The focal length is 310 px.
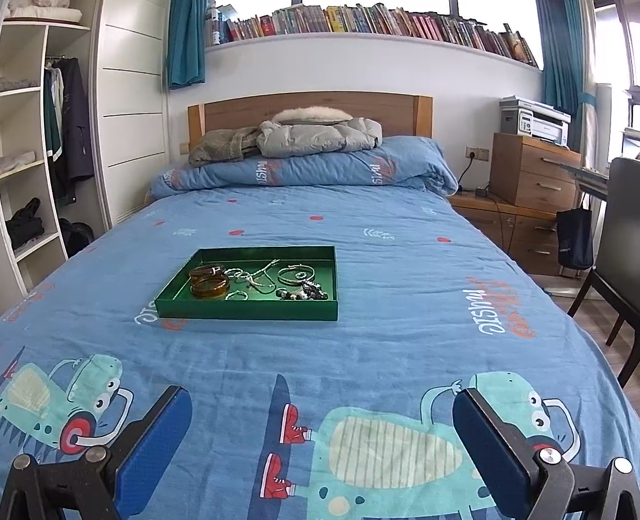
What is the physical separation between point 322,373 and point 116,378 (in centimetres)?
29.1

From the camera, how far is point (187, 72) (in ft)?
5.375

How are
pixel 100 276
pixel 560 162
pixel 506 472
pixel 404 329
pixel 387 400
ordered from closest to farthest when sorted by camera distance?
pixel 506 472 → pixel 387 400 → pixel 404 329 → pixel 100 276 → pixel 560 162

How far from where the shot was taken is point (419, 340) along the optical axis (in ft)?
1.329

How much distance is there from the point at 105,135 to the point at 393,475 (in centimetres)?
187.7

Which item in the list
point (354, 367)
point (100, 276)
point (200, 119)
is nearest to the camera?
point (354, 367)

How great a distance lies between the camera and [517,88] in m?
1.554

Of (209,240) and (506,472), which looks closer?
(506,472)

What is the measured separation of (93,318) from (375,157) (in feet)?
4.359

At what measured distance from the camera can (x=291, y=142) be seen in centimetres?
139.3

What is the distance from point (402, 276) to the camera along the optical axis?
59.1 centimetres

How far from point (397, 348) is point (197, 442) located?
277mm

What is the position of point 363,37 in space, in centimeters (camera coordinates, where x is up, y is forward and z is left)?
(143.8, 157.7, -26.9)

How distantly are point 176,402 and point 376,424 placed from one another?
252 millimetres

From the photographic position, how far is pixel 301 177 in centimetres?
142.1

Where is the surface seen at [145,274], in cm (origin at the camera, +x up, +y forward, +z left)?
(-2.4, 61.9, 39.6)

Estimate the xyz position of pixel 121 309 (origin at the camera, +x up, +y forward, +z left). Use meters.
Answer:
(-0.082, 0.488, 0.374)

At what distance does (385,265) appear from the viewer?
2.090 feet

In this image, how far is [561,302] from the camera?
4.466ft

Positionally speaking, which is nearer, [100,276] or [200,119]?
[100,276]

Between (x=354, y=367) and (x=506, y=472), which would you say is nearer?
(x=506, y=472)

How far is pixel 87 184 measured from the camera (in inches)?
52.76

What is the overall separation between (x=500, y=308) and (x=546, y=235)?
5.067 ft
